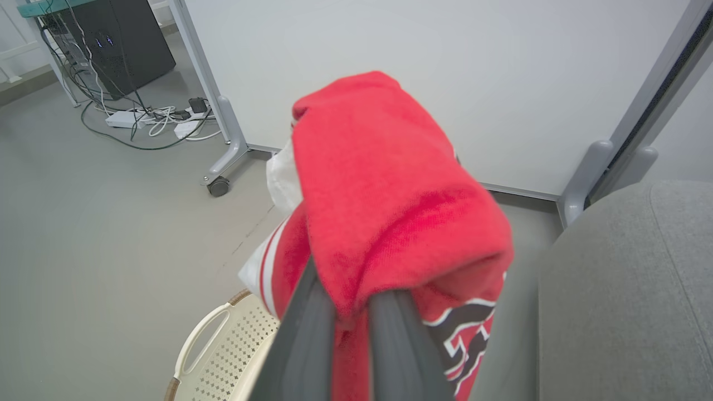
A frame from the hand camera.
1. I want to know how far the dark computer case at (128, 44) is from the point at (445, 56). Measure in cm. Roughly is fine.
183 centimeters
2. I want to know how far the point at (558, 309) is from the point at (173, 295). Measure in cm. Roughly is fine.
74 centimeters
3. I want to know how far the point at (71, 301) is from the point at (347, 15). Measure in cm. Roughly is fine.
91 centimeters
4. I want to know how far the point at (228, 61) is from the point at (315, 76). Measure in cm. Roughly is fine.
25 centimeters
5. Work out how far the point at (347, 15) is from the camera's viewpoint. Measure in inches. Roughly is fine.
21 inches
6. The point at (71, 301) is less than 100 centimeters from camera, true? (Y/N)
Y
